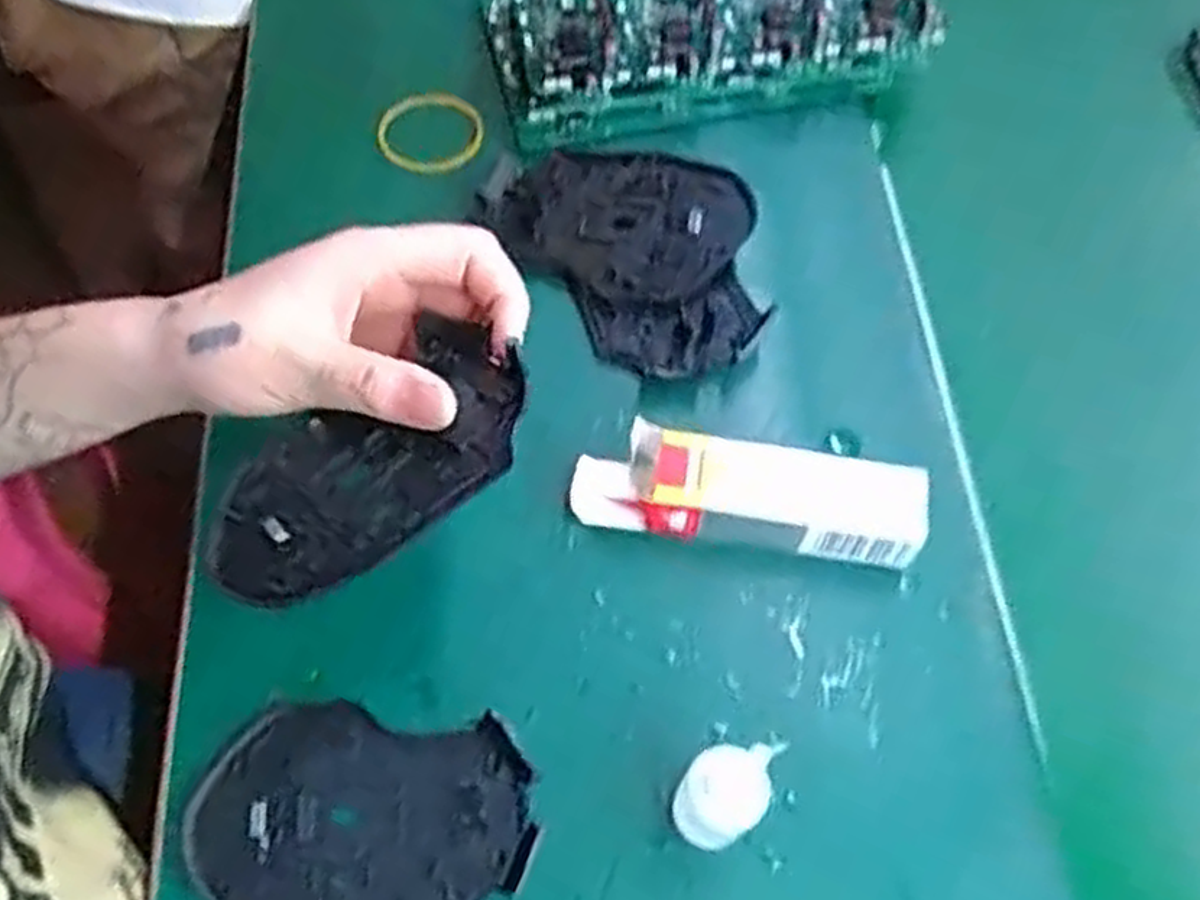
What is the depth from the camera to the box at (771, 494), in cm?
39.8
